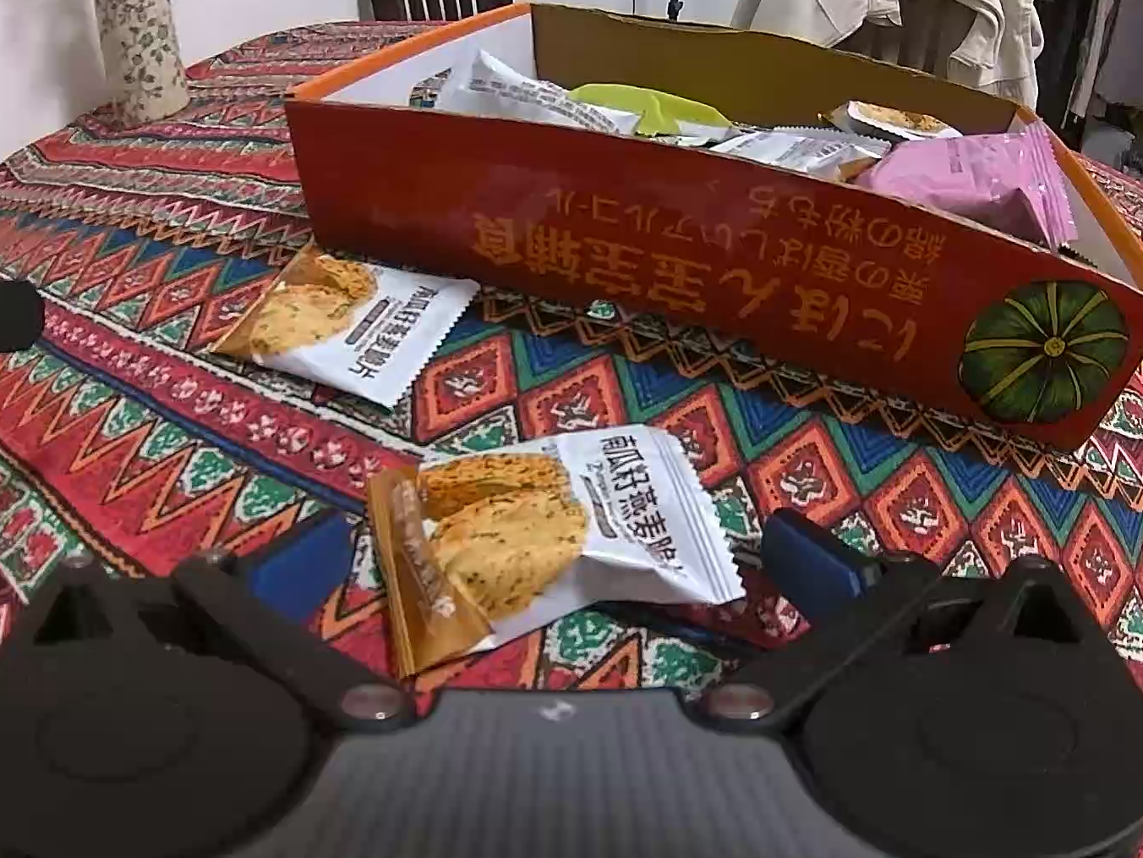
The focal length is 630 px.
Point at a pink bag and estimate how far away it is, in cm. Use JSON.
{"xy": [1001, 179], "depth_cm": 14.9}
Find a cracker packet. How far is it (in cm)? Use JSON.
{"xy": [498, 542], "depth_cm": 13.4}
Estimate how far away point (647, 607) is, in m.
0.142
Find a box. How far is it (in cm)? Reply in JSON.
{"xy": [845, 283], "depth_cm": 17.3}
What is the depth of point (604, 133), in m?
0.174
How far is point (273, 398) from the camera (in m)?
0.193
